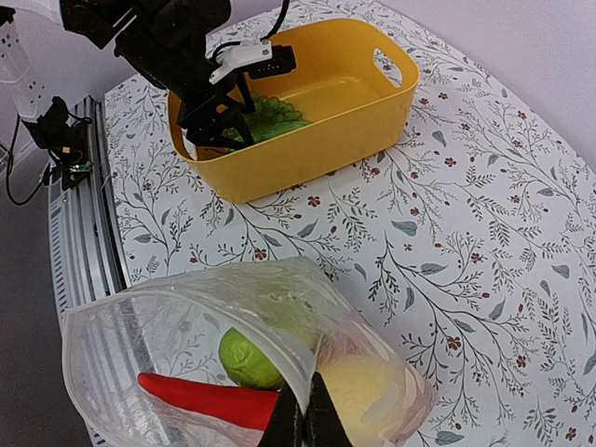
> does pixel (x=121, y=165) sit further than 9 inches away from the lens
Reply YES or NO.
YES
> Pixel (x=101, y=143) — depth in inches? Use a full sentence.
The scene depth at pixel (x=101, y=143) is 21.5 inches.
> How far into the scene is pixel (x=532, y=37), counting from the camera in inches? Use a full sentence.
From the viewpoint of this photo, pixel (x=532, y=37) is 14.2 inches away.
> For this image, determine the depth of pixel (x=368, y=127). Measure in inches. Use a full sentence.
Relative to the camera, pixel (x=368, y=127) sits at a depth of 13.8 inches.
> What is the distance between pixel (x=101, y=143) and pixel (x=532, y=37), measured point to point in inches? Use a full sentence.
Measured point to point, pixel (x=101, y=143) and pixel (x=532, y=37) are 32.2 inches apart.
